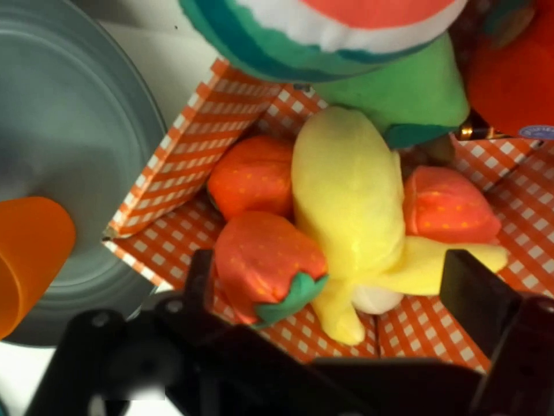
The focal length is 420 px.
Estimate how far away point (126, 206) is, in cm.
18.8
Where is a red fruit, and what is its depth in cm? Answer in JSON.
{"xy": [249, 185], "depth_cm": 21.5}
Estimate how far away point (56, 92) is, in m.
0.276
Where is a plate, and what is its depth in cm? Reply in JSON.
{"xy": [2, 73], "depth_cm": 27.8}
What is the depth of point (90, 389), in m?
0.086
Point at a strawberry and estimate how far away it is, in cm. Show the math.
Pixel: (269, 259)
Opposite edges: (237, 215), (296, 311)
Span in pixels = sqrt((296 - 237)^2 + (311 - 215)^2) = 113 px
Physical span ≈ 5.2 cm
Depth = focal length * physical span / span in pixels = 420 * 5.2 / 113 = 19.3 cm
